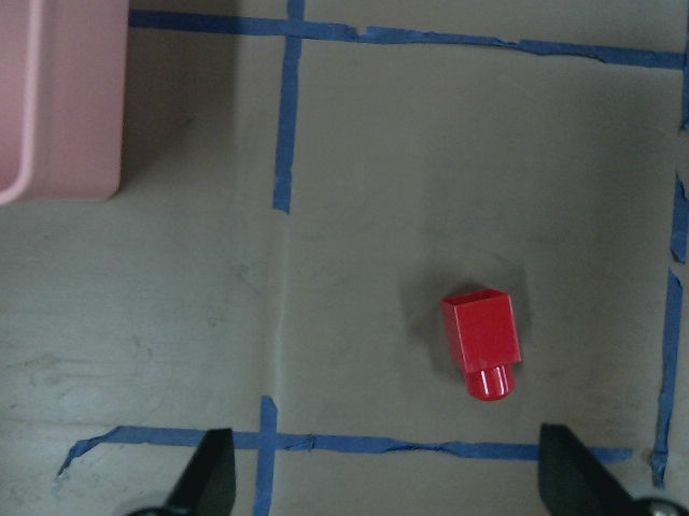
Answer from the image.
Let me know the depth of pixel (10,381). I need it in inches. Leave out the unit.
11.4
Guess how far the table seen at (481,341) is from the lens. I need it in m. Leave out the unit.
0.267
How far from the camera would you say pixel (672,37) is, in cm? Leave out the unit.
29.7
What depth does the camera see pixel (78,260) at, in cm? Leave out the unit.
28.8
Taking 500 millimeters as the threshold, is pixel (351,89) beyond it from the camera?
no
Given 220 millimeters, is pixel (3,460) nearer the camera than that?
no
